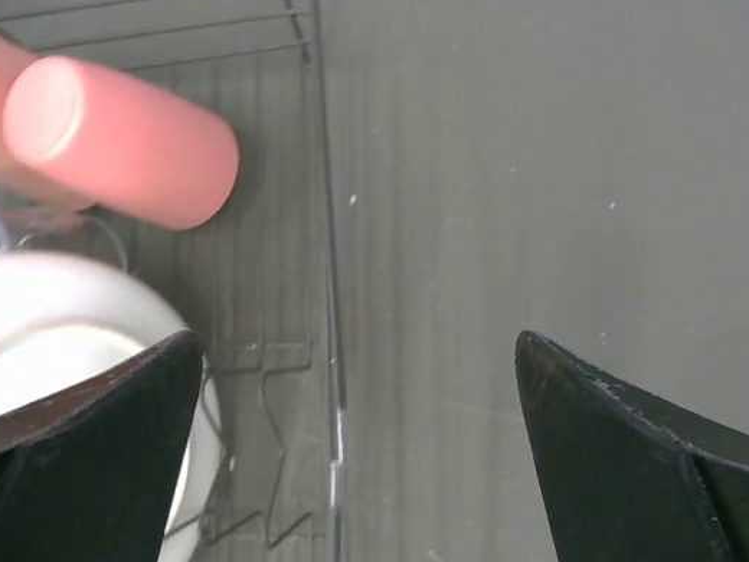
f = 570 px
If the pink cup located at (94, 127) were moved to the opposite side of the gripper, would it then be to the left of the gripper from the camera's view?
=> No.
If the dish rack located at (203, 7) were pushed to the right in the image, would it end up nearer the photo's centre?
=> Yes.
